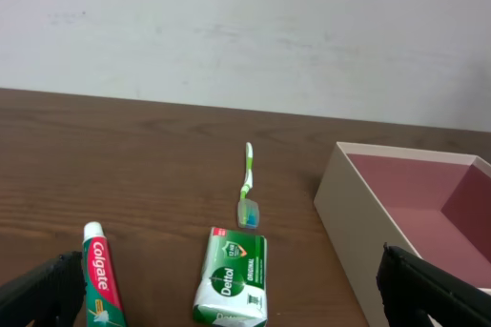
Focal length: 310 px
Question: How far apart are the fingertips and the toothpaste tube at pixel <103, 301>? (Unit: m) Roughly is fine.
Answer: 0.18 metres

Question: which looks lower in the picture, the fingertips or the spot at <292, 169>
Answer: the fingertips

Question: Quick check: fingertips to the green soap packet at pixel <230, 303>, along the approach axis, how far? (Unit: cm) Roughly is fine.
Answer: 9 centimetres

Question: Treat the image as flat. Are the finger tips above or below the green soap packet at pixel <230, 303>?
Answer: above

